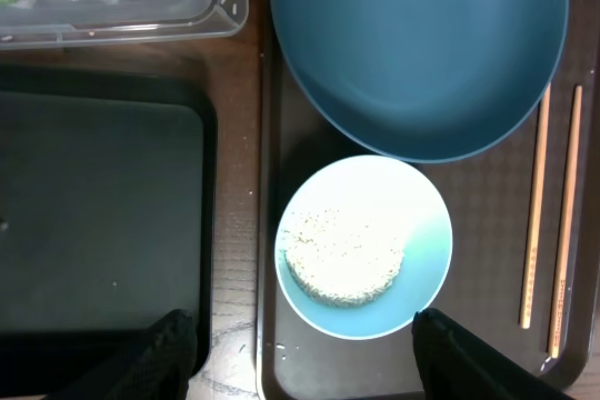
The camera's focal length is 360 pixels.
[request] Cutting the print down the middle and keeping only the left piece, would you still have most of the blue plate at x=423, y=72?
[reply] No
[request] To move the black tray at x=80, y=148 off the picture by the shortest route, should it be slid left or right?
[reply] Left
